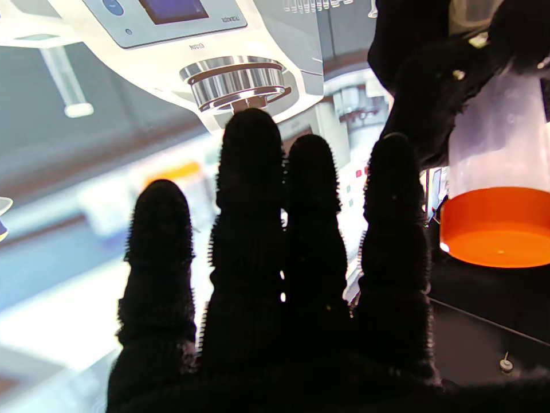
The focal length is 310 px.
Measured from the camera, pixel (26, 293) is 19.7 inches away.
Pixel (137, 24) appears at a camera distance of 22.0 inches.
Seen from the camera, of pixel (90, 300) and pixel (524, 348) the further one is pixel (524, 348).
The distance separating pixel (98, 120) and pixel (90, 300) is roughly 11.9 inches.
